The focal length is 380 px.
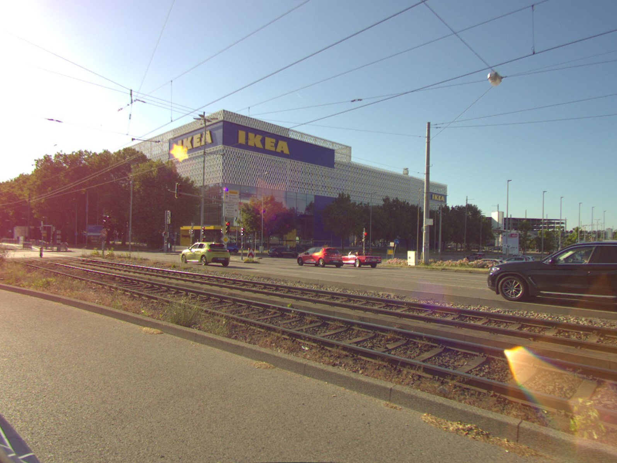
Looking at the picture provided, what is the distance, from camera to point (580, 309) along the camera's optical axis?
8.78m

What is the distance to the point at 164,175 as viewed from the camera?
70232mm

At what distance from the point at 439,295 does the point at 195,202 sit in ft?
232

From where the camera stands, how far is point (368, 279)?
15.8 metres

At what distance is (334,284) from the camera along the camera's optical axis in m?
13.7

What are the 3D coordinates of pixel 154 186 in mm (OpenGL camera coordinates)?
(-29278, 8318, -72300)

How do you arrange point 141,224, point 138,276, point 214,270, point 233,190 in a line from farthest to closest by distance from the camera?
point 141,224 > point 233,190 > point 214,270 > point 138,276

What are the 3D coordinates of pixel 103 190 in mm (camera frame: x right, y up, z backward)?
(-42018, 8199, -78050)

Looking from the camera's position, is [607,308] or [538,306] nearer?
[607,308]

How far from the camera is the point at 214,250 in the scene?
23163 mm

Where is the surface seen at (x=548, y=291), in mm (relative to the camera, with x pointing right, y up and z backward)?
(6339, -1536, -10314)

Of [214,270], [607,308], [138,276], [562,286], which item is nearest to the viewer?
[607,308]

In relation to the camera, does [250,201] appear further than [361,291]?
Yes

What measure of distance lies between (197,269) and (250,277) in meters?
5.42

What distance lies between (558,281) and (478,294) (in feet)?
6.84

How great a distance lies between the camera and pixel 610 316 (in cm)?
831

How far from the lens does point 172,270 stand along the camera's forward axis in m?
19.8

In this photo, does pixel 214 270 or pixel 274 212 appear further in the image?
pixel 274 212

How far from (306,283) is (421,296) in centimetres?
469

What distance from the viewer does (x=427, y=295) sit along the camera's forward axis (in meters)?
11.3

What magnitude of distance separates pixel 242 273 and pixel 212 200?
1759 cm

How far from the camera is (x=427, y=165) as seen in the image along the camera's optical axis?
32.6 m

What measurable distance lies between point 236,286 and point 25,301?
622 cm
